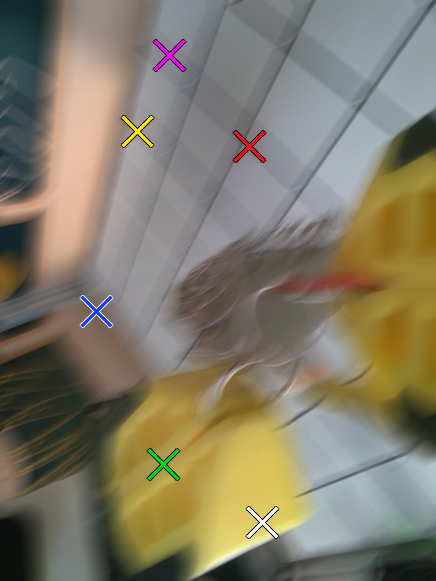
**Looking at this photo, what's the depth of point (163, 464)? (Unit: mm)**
94

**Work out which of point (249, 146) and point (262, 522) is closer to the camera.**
point (262, 522)

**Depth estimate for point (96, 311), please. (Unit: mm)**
840

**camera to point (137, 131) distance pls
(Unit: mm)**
546

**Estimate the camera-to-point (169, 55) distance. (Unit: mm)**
460

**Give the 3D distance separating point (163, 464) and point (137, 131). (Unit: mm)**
549

